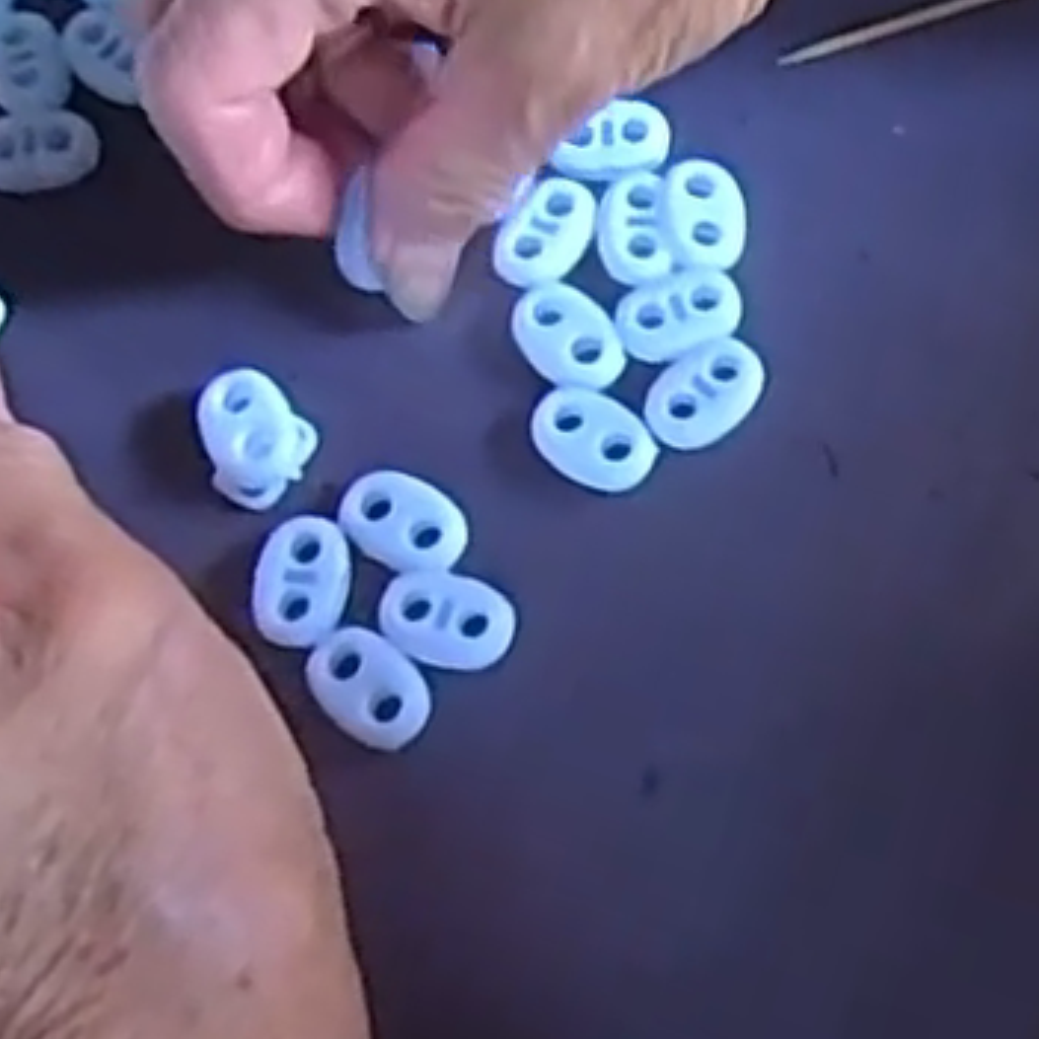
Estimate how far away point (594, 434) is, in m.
0.285
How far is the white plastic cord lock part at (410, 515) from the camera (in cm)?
28.2
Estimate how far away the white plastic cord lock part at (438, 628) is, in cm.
27.6
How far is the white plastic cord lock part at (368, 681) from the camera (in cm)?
27.1
